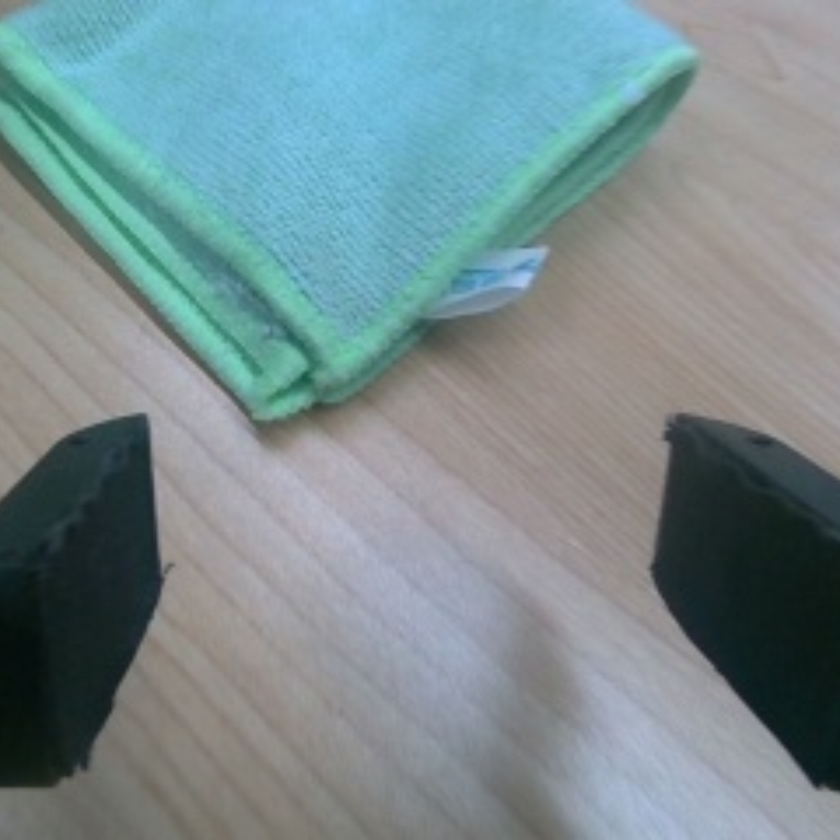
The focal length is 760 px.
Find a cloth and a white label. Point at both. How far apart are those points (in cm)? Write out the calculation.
Cloth: pixel (337, 159), depth ≈ 15.6 cm
White label: pixel (488, 281), depth ≈ 14.8 cm
Difference across the image ≈ 3.9 cm
Depth difference = 15.6 − 14.8 = 0.8 cm
Total distance = √(difference across the image² + depth difference²) = √(3.9² + 0.8²) = 4.0 cm
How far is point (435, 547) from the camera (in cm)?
13.9
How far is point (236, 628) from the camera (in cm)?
13.2
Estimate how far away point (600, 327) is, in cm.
16.3
